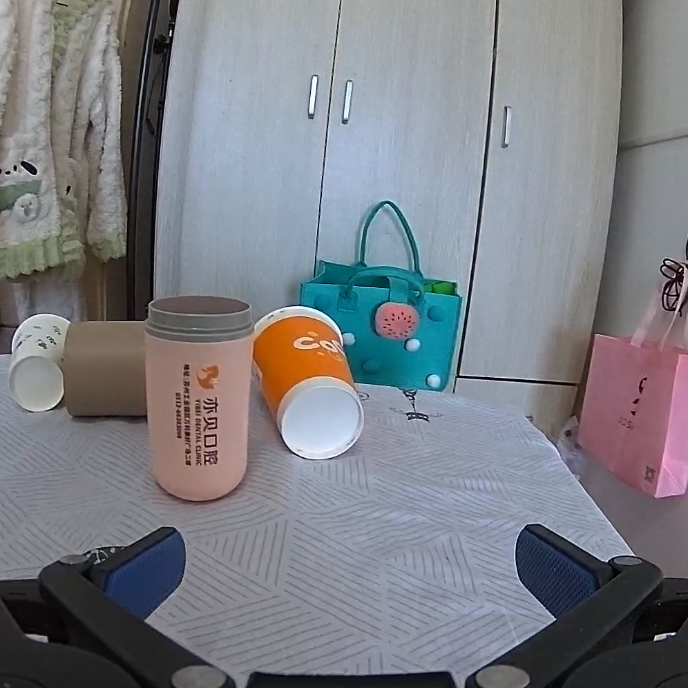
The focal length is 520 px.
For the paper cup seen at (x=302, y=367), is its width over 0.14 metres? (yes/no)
No

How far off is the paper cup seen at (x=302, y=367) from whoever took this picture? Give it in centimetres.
Approx. 35.7 centimetres

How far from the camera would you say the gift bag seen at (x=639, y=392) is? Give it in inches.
Approx. 34.1 inches

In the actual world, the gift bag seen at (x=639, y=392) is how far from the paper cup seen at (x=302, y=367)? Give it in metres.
Approx. 0.777 metres

